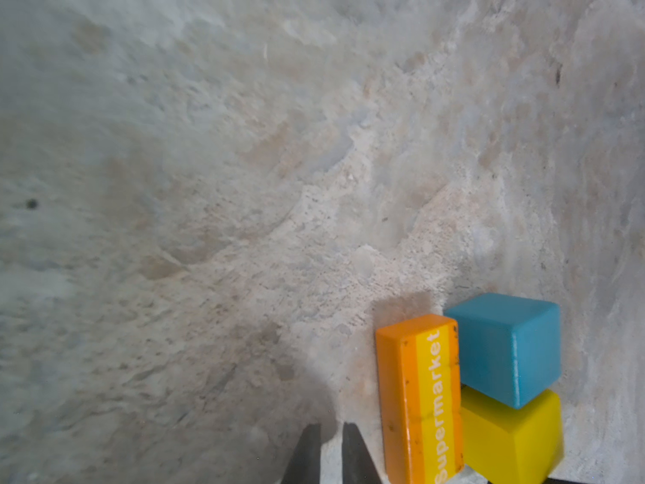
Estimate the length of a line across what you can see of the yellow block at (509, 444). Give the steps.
True size: about 4.3 cm
Edge pixels: (463, 443), (563, 447)
Apparent size = sqrt((563 - 463)^2 + (447 - 443)^2) = 100 px
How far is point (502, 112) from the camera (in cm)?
13.1
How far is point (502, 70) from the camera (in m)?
0.129
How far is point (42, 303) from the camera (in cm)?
6.4
